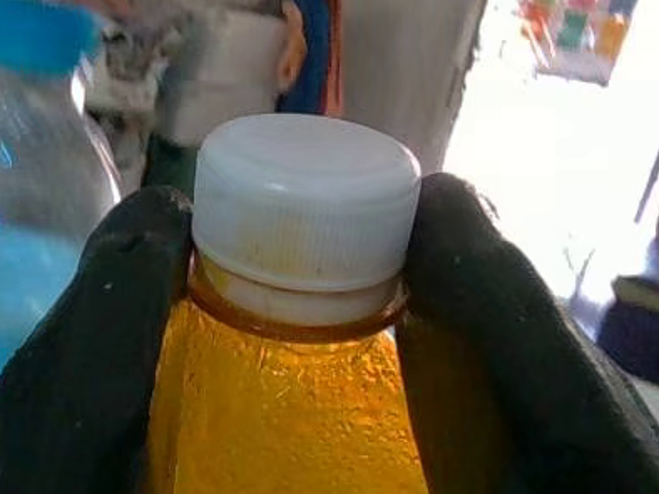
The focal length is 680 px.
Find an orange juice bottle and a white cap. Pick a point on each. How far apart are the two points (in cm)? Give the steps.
Orange juice bottle: pixel (285, 479), depth ≈ 8.8 cm
White cap: pixel (303, 196), depth ≈ 7.4 cm
Offset across the image ≈ 3.7 cm
Depth offset = 8.8 - 7.4 = 1.4 cm
Straight-line distance = √(offset across the image² + depth offset²) = √(3.7² + 1.4²) = 4.0 cm
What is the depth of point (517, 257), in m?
0.074
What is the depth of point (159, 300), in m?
0.069
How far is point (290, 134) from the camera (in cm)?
8.7
